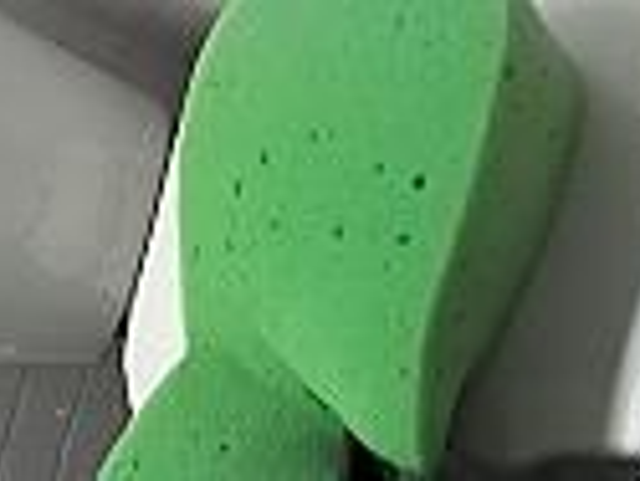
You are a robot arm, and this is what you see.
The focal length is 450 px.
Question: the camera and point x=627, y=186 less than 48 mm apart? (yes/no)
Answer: no

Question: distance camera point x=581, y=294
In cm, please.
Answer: about 10.4 cm

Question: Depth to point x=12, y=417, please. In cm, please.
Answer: about 62.1 cm

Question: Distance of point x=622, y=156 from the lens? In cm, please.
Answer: about 10.5 cm

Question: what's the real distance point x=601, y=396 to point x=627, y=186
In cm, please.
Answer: about 4.7 cm

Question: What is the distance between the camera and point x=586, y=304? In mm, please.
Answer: about 103 mm

